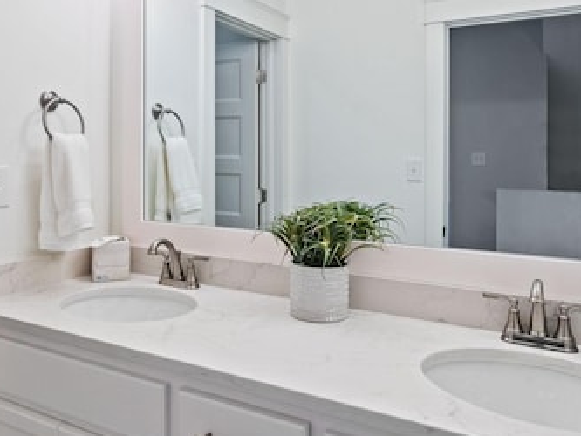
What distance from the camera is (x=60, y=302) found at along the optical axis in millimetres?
1502

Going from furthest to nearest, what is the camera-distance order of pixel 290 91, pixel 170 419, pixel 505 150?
pixel 290 91 → pixel 505 150 → pixel 170 419

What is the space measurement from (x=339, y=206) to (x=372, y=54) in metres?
0.44

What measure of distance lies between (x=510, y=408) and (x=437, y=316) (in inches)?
10.3

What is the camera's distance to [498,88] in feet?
4.52

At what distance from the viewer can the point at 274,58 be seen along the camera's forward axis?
1.65 m

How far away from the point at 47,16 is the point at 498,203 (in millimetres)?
1394

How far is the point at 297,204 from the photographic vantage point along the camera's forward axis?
165 centimetres

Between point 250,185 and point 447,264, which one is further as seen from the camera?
point 250,185

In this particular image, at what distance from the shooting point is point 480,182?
55.2 inches

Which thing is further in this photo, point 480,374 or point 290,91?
point 290,91

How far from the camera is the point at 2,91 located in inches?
57.8

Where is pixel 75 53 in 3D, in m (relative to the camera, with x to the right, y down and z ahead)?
(-0.70, -0.54, 1.69)

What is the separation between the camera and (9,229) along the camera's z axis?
5.06ft

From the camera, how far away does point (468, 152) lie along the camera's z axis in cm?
142

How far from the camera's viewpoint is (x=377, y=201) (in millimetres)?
1521

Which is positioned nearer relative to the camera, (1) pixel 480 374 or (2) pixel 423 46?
(1) pixel 480 374

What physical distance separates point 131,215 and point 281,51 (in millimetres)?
761

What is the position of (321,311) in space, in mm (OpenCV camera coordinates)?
(73, 220, 1352)

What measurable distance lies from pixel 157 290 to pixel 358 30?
97 centimetres

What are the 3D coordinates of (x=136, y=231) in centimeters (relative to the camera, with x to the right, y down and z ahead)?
(-53, 4, 186)

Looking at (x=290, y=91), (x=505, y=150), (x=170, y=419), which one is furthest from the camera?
(x=290, y=91)

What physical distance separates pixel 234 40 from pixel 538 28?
876 millimetres
